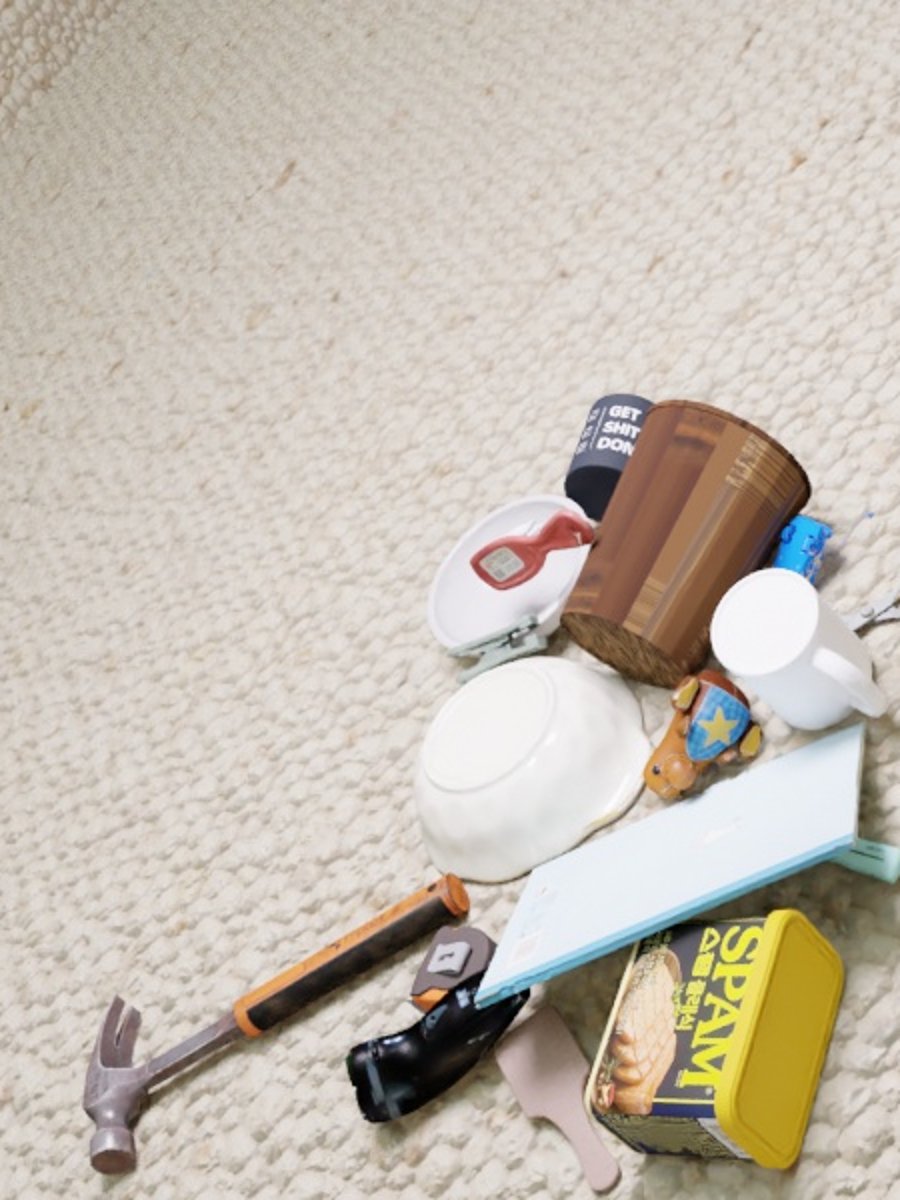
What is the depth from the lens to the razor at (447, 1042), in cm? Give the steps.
Edge pixels: (355, 1096), (528, 995)
Real span across the view ≈ 12.7 cm
Span in pixels = √((528 - 355)² + (1096 - 995)²) = 200 px
Focal length ≈ 1840 px
Distance from the camera = focal length · real span / span in pixels = 1840 · 12.7 / 200 = 116.8 cm
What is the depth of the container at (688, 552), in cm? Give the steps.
Edge pixels: (747, 421), (621, 674)
Real span across the view ≈ 20.0 cm
Span in pixels = √((747 - 621)² + (674 - 421)²) = 283 px
Distance from the camera = focal length · real span / span in pixels = 1840 · 20.0 / 283 = 130.0 cm
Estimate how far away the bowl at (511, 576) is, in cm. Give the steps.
Edge pixels: (434, 576), (578, 576)
Real span across the view ≈ 11.1 cm
Span in pixels = 578 - 434 = 144 px
Distance from the camera = focal length · real span / span in pixels = 1840 · 11.1 / 144 = 141.8 cm
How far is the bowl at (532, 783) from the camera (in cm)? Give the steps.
Edge pixels: (416, 757), (647, 757)
Real span across the view ≈ 16.4 cm
Span in pixels = 647 - 416 = 231 px
Distance from the camera = focal length · real span / span in pixels = 1840 · 16.4 / 231 = 130.6 cm
